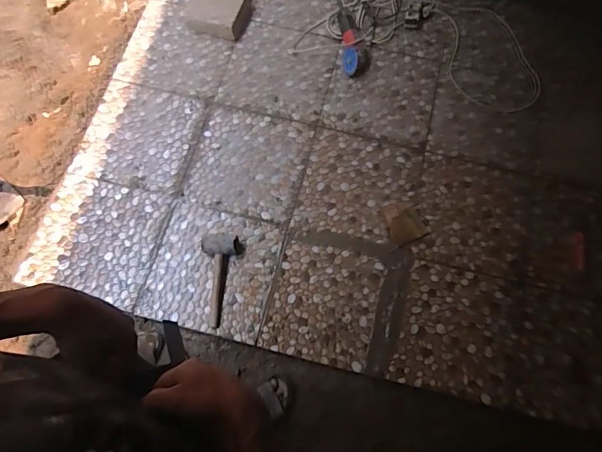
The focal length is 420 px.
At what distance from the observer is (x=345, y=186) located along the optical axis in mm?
1438

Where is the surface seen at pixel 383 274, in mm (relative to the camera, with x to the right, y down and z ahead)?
(264, 157, 1349)

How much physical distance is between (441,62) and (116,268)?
53.93 inches

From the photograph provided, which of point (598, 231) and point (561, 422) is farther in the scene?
point (598, 231)

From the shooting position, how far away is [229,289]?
1346 millimetres

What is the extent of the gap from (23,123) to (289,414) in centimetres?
143.1

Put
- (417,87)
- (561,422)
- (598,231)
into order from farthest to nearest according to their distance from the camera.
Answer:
1. (417,87)
2. (598,231)
3. (561,422)

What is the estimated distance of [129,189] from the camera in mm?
1436

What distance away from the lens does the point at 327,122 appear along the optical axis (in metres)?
1.51

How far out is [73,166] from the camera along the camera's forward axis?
146.1 cm

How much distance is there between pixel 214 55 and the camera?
1.58m

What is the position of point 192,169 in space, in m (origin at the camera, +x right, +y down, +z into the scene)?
(-0.371, -0.195, 1.465)

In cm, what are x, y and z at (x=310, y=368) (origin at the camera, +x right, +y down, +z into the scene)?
(3.0, 43.0, 127.8)

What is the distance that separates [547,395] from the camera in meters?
1.20

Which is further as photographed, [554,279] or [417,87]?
[417,87]

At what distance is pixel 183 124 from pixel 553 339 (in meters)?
1.39

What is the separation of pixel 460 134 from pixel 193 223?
0.99 meters

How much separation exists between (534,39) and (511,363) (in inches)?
50.57

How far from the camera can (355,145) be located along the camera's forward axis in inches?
58.43

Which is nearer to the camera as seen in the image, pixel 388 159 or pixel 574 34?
pixel 388 159

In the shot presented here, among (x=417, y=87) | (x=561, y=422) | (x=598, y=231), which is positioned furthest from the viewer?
(x=417, y=87)

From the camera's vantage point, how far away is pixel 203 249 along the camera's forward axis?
131.7cm

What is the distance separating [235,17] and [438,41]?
0.78 m
